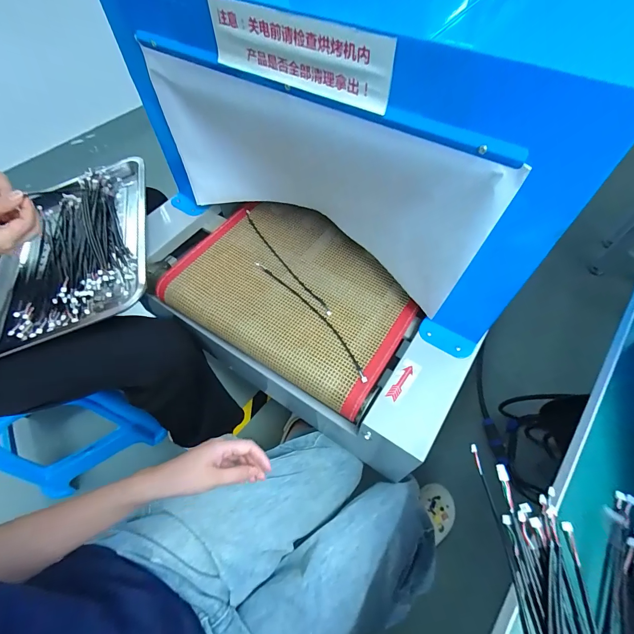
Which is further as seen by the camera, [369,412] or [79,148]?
[79,148]

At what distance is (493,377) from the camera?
3.589 feet

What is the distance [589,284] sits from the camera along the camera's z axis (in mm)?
957

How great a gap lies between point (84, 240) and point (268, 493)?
550 millimetres

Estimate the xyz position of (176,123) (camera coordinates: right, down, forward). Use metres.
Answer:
(-0.233, -0.323, 0.576)

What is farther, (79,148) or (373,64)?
(79,148)

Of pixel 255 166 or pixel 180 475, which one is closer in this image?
pixel 180 475

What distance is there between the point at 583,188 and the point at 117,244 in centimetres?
66.5

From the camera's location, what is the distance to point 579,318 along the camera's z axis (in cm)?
95.2

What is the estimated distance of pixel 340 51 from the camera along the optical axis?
1.049ft

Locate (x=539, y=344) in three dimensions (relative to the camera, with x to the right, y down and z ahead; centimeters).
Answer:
(66.7, 8.2, 103.6)

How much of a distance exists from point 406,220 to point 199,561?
51.0cm

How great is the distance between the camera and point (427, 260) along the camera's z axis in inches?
18.94

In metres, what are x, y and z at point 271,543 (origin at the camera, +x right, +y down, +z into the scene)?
(-0.062, 0.307, 0.468)

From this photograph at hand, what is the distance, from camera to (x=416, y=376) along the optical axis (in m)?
0.474

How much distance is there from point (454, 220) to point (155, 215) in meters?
0.542

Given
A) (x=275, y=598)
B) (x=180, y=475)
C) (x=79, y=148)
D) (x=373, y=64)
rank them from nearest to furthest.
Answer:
(x=373, y=64)
(x=180, y=475)
(x=275, y=598)
(x=79, y=148)

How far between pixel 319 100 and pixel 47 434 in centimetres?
120.2

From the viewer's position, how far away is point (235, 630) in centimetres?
40.1

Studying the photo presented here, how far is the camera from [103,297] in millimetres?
564

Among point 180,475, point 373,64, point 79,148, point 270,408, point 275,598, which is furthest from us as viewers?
point 79,148

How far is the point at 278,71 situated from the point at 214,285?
33.0 centimetres

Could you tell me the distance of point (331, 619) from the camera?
0.410 m
